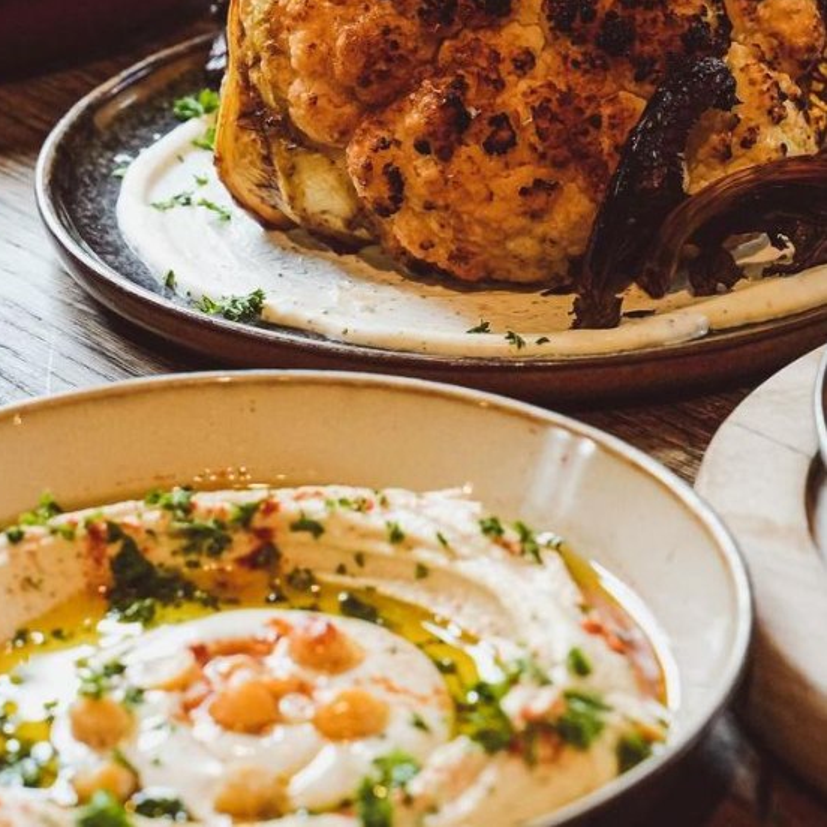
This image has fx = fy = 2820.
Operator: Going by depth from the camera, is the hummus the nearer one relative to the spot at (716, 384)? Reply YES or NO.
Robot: YES
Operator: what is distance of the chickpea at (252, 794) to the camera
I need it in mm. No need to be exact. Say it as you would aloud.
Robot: four hundred forty-two millimetres
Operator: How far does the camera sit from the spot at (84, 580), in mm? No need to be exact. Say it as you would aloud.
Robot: four hundred ninety-six millimetres
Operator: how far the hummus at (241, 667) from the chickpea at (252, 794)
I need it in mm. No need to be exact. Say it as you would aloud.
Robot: thirty millimetres
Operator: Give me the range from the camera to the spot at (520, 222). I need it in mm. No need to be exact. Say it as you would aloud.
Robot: six hundred thirteen millimetres
